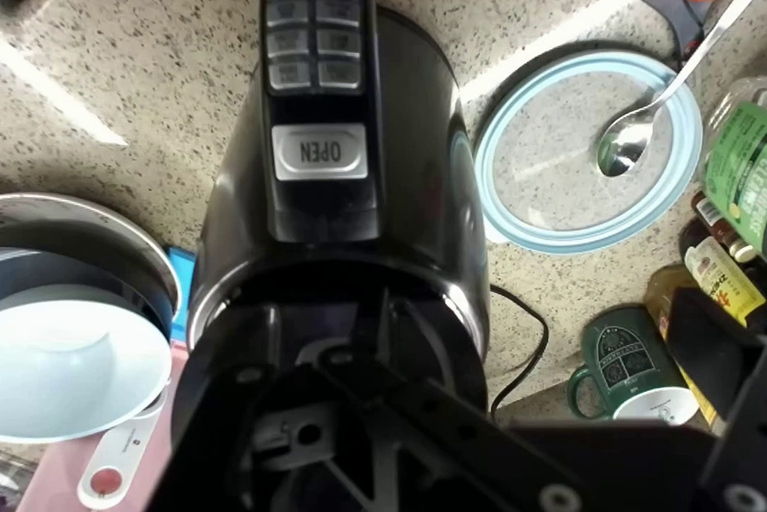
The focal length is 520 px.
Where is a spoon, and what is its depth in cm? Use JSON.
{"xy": [628, 134], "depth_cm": 41.1}
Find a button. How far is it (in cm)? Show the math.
Pixel: (319, 150)
Opposite edges: (274, 153), (365, 150)
Size in the image = √((365 − 274)² + (153 − 150)²) = 91 px
Physical size ≈ 3.1 cm
Distance from the camera = focal length × physical size / size in the image = 520 × 3.1 / 91 = 17.7 cm
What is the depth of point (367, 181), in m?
0.18
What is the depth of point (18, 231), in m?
0.38
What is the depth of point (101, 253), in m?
0.40
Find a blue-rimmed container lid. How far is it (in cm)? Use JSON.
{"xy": [564, 210], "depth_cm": 47.6}
